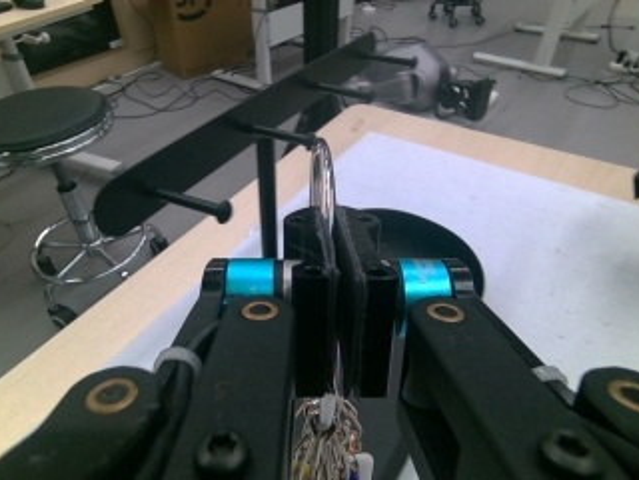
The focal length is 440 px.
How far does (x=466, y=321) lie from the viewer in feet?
0.241

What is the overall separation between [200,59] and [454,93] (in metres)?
1.366

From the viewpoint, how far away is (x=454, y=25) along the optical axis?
308.1 centimetres

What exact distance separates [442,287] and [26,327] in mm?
1315

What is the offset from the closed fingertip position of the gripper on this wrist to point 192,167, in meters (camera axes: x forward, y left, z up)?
(0.077, 0.059, 0.040)

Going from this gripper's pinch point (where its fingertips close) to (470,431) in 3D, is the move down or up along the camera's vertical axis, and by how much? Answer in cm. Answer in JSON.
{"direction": "down", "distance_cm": 1.7}

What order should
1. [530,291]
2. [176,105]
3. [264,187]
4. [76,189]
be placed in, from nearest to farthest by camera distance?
[264,187] < [530,291] < [76,189] < [176,105]

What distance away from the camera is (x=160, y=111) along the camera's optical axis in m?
2.075

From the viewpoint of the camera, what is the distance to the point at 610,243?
0.433m

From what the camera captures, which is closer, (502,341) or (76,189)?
(502,341)

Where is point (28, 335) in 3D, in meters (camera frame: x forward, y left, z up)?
(1.084, 0.765, -0.250)

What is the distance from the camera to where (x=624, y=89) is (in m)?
2.299

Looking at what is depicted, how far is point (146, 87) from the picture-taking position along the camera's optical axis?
2281mm

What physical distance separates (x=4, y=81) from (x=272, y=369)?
1804 mm

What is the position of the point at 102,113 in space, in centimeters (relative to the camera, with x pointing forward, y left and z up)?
(92.7, 48.1, 28.2)

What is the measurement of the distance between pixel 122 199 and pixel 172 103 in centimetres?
219.3

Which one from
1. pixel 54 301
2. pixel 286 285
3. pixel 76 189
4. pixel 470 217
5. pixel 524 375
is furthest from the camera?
pixel 54 301

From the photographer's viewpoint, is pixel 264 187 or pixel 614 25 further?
pixel 614 25

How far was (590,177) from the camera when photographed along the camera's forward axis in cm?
54.6

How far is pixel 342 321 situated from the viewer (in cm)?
9.1

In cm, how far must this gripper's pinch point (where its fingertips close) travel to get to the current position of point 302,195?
37.7

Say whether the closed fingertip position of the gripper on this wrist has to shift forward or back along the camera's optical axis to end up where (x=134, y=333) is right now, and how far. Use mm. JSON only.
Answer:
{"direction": "forward", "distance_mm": 235}

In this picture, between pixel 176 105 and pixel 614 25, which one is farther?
pixel 614 25

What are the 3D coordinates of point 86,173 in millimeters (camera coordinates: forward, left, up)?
(1618, 903, 260)

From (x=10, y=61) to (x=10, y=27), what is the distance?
43.5 cm

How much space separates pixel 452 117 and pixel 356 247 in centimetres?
203.2

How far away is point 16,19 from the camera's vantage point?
1.058m
